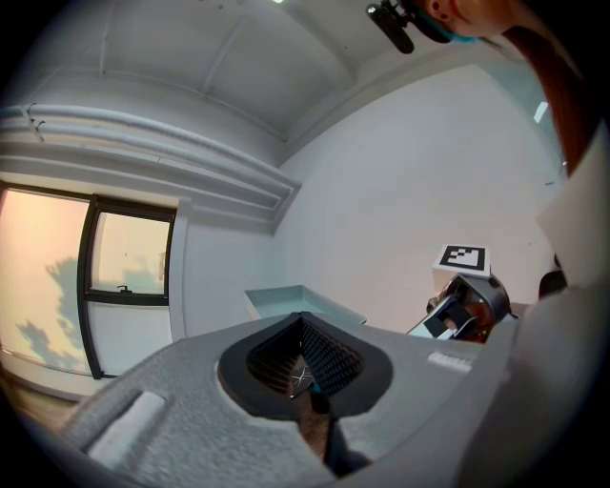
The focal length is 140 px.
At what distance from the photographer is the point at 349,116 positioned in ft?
3.776

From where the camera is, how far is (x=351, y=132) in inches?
43.98

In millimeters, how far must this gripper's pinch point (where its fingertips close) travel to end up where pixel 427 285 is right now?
877

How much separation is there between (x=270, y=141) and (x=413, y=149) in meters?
1.942

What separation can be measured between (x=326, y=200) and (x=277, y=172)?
52.3 centimetres

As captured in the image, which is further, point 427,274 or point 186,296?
point 186,296

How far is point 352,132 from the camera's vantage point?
1.109m

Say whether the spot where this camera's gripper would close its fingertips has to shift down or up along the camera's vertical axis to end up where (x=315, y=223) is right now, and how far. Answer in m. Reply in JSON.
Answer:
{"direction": "up", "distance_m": 0.232}

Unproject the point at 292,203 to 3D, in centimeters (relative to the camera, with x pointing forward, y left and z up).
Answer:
(157.9, 13.5, 44.5)

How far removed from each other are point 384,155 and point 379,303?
1.038m

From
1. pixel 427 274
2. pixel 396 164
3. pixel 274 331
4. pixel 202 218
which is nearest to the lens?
pixel 274 331

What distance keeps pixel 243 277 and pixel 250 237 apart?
0.441 m

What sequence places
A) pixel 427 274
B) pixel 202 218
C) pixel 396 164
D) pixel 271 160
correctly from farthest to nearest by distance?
pixel 271 160
pixel 202 218
pixel 396 164
pixel 427 274

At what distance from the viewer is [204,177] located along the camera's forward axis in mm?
1157

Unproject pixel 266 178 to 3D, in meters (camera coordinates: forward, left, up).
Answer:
(1.388, 0.389, 0.665)

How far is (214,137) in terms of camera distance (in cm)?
127.2

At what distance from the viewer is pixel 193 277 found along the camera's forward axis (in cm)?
105.8

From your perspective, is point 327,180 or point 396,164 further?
point 327,180

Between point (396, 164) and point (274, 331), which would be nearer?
point (274, 331)

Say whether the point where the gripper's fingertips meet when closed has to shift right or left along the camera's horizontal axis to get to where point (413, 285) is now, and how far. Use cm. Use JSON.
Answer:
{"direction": "right", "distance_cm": 61.8}

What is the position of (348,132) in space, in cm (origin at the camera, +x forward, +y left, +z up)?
(113.8, -41.9, 104.6)

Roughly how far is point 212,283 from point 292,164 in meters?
1.638

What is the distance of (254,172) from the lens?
128.9cm

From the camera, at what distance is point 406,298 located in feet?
2.319

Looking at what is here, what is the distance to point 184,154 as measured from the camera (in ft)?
2.723

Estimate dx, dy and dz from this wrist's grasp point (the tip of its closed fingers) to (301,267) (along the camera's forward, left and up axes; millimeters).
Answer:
(1231, 31, -177)

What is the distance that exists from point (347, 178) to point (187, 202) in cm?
143.7
